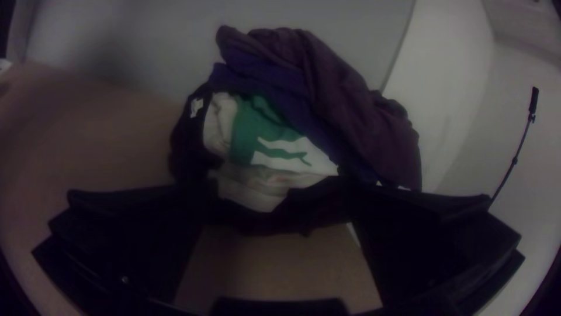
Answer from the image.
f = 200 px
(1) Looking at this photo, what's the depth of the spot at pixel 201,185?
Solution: I'd say 8.6 cm.
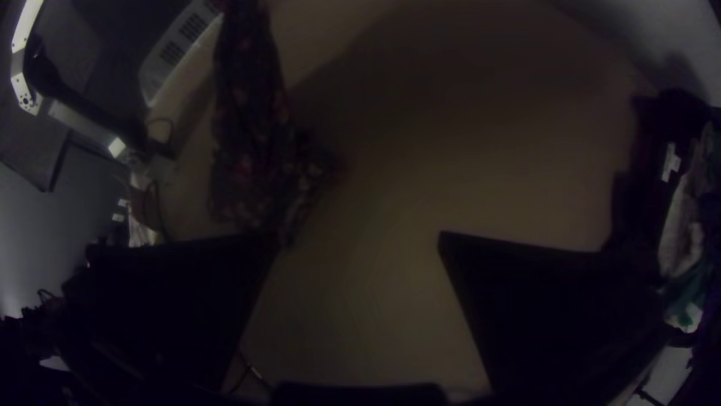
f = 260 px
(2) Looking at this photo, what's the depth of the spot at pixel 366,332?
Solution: I'd say 25.4 cm.
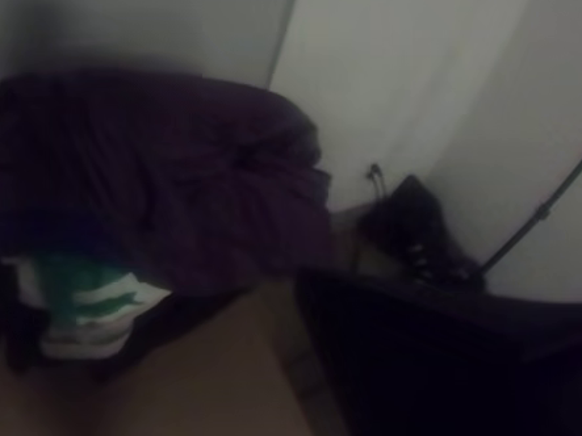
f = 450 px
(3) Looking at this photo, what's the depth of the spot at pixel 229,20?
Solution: I'd say 77.2 cm.
